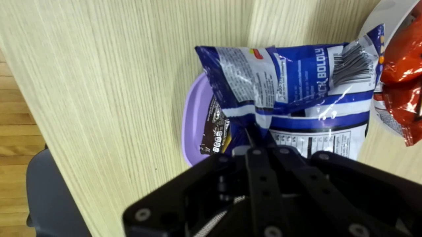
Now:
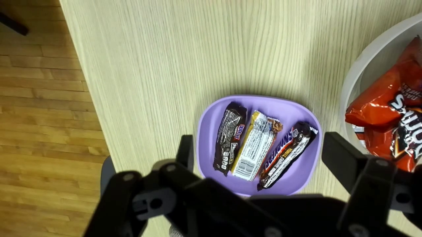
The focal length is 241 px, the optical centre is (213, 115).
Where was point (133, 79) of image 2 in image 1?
[83, 43]
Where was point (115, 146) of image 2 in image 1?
[59, 143]
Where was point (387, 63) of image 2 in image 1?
hidden
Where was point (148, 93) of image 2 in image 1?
[108, 64]
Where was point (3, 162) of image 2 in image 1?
out of view
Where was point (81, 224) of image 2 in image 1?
out of view
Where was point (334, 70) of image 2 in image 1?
[338, 26]
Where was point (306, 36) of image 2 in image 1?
out of view
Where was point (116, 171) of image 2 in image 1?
[64, 175]
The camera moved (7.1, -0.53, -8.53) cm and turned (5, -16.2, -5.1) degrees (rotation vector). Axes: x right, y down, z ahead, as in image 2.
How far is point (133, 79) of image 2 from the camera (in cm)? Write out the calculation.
Match in image 1: (83, 43)
Lens distortion: small
With the camera's turn undone = (83, 43) rotated by (-5, 16.2, 5.1) degrees = (168, 64)
Shift in x = 168 − 133 = 35 px
Pixels from centre = 168 − 213 = -45 px
Depth = (focal length × move right − pixels from centre × move ahead) ÷ shift = (241 × 7.1 − (-45) × (-8.53)) ÷ 35 = (1711.1 − 383.85) ÷ 35 = 1327.25 ÷ 35 = 37.9 cm
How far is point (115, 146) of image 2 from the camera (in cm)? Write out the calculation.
Match in image 1: (59, 143)
Lens distortion: small
With the camera's turn undone = (59, 143) rotated by (-5, 16.2, 5.1) degrees = (139, 150)
Shift in x = 139 − 115 = 24 px
Pixels from centre = 139 − 213 = -74 px
Depth = (focal length × move right − pixels from centre × move ahead) ÷ shift = (241 × 7.1 − (-74) × (-8.53)) ÷ 24 = (1711.1 − 631.22) ÷ 24 = 1079.88 ÷ 24 = 45.0 cm
